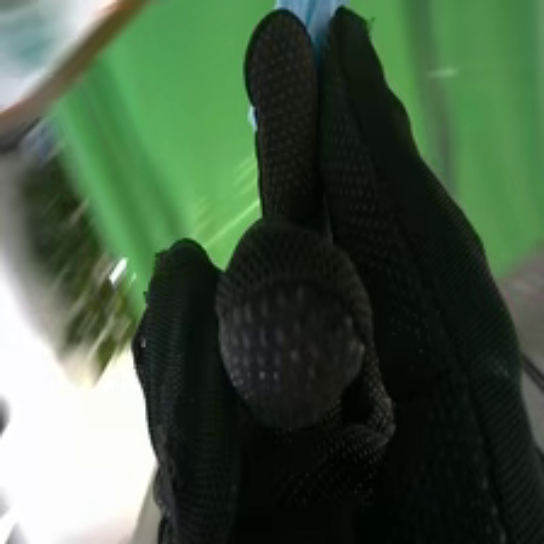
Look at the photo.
Need the farther of the surface at x=149, y=513 and the surface at x=227, y=154 from the camera.
The surface at x=149, y=513.

Quick one: the surface at x=100, y=353 or the surface at x=231, y=224, which is farther out from the camera?
The surface at x=100, y=353.

If I'm looking through this camera, how far away is the surface at x=518, y=139? Roughly is fine.
1.2 meters.

